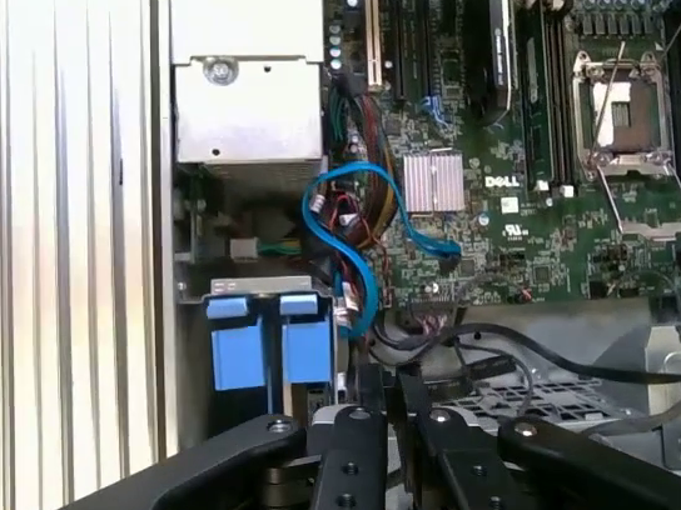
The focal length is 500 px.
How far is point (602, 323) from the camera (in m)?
0.389
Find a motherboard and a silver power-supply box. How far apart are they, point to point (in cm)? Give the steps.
Motherboard: pixel (557, 138), depth ≈ 37.0 cm
Silver power-supply box: pixel (245, 1), depth ≈ 21.5 cm
Offset across the image ≈ 20.4 cm
Depth offset = 37.0 − 21.5 = 15.5 cm
Straight-line distance = √(offset across the image² + depth offset²) = √(20.4² + 15.5²) = 25.6 cm
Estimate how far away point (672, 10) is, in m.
0.392
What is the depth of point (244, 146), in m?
0.213
